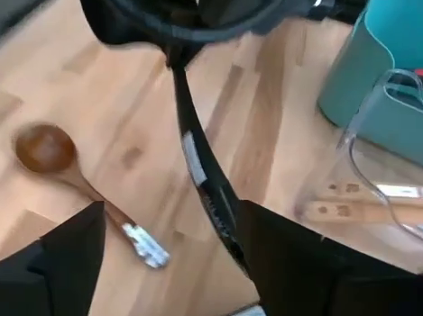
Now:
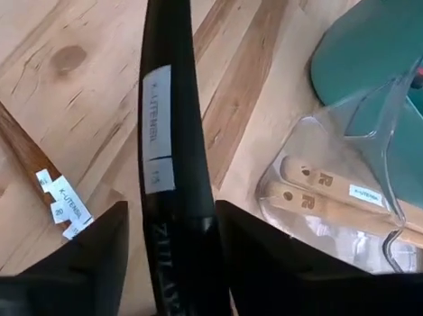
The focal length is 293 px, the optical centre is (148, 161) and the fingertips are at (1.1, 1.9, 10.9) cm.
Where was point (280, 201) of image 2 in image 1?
[317, 215]
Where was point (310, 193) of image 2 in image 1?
[344, 202]
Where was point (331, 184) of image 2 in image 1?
[358, 189]
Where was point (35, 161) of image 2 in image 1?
[122, 219]
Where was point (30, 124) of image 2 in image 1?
[116, 200]
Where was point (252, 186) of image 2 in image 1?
[289, 209]
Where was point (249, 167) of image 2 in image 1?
[282, 196]
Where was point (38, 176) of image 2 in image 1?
[124, 228]
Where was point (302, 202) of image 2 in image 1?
[338, 211]
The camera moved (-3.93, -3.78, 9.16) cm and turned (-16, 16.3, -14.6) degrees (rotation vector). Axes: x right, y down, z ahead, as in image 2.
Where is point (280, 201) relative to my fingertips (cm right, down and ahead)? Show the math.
Match in image 1: (317, 215)
Lens distortion: small
Without the rotation = (317, 215) rotated by (16, -16.3, 14.6) degrees = (211, 157)
Disparity in x = 211 - 280 = -69 px
Pixels from centre = 211 - 148 = 63 px
Depth = (focal length * move right - pixels from centre * move ahead) / disparity = (293 * (-3.93) - 63 * 9.16) / (-69) = (-1151.49 - 577.08) / (-69) = -1728.57 / (-69) = 25.1 cm
Right of the camera = (x - centre x) * depth / focal length = (280 - 148) * 25.1 / 293 = 11.3 cm
Down from the camera = (y - centre y) * depth / focal length = (201 - 161) * 25.1 / 293 = 3.4 cm
Offset = (right, down, depth) - fingertips = (11.3, 3.4, 25.1) - (1.1, 1.9, 10.9) = (10.2, 1.5, 14.2) cm
Is that point where the fingertips would close? no
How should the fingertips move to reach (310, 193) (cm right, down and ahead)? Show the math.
Match in image 1: (344, 202)
Lens distortion: small
Without the rotation = (344, 202) rotated by (16, -16.3, 14.6) degrees = (234, 152)
Disparity in x = 234 - 310 = -76 px
Pixels from centre = 234 - 148 = 86 px
Depth = (focal length * move right - pixels from centre * move ahead) / disparity = (293 * (-3.93) - 86 * 9.16) / (-76) = (-1151.49 - 787.76) / (-76) = -1939.25 / (-76) = 25.5 cm
Right of the camera ~ 14.3 cm
Down from the camera ~ 2.8 cm
Offset = (right, down, depth) - fingertips = (14.3, 2.8, 25.5) - (1.1, 1.9, 10.9) = (13.2, 0.9, 14.6) cm
Is that point where the fingertips would close? no
